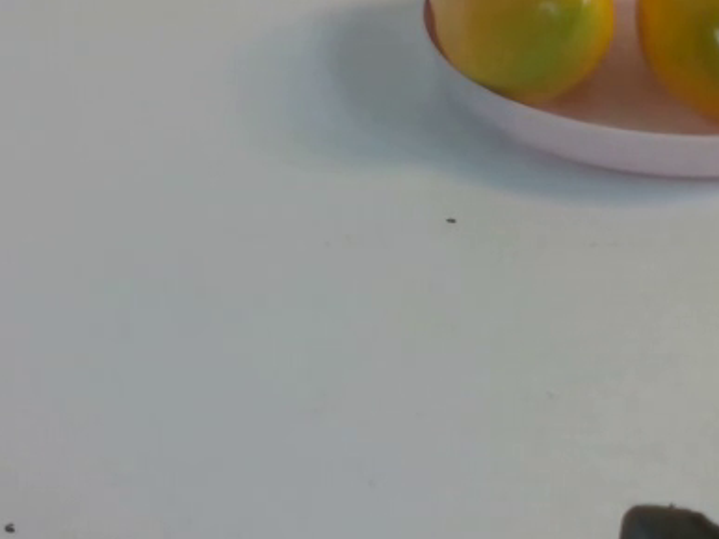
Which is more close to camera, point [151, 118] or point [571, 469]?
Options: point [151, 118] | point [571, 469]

point [571, 469]

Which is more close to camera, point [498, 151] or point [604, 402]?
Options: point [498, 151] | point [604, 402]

point [604, 402]

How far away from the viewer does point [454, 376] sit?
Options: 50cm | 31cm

31cm

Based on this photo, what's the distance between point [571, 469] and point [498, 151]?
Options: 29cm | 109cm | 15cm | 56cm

15cm

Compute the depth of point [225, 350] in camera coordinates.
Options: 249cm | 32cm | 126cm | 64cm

32cm

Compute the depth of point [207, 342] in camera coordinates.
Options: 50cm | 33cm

33cm

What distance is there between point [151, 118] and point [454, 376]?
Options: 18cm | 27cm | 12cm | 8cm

18cm

